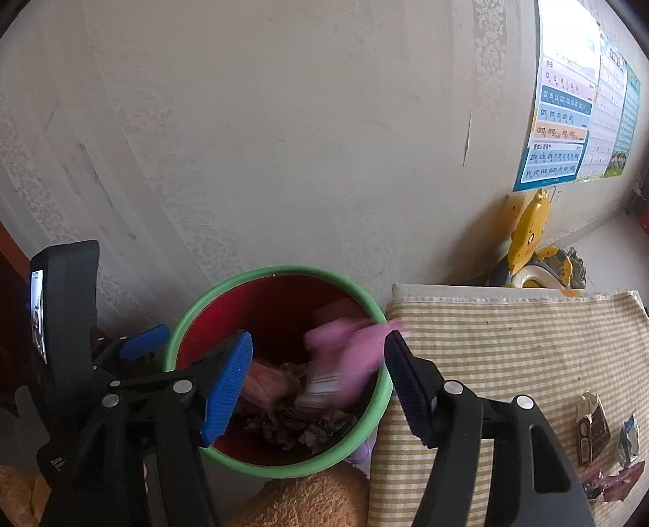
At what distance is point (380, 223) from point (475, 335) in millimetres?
282

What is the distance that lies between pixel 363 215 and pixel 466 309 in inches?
9.74

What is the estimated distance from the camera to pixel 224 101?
0.260m

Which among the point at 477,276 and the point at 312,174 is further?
the point at 477,276

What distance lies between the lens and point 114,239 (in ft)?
1.109

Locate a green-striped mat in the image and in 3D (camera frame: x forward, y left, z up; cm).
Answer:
[509,346], at (23.5, -21.3, -9.3)

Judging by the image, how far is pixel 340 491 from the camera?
0.179 m

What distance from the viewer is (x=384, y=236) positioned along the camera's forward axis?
50.6 cm

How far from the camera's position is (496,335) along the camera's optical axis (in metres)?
0.248

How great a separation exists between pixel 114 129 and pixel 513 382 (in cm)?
56.5

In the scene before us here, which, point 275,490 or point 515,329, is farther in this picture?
point 515,329

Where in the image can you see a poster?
(565, 132)

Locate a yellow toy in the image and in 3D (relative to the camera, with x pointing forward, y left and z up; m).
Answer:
(531, 239), at (0.511, -0.525, 0.065)

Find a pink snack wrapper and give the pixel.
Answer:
(343,354)

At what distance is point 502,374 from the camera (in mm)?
217

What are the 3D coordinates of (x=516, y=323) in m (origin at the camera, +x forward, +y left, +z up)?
(0.251, -0.234, -0.071)

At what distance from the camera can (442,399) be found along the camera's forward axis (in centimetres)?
7.0

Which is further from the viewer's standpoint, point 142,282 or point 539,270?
point 539,270

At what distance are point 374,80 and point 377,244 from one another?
31.6 cm

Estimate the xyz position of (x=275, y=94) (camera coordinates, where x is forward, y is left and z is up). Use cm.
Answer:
(27.3, 5.9, 21.0)

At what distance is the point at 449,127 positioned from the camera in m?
0.358

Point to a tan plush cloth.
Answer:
(309,504)
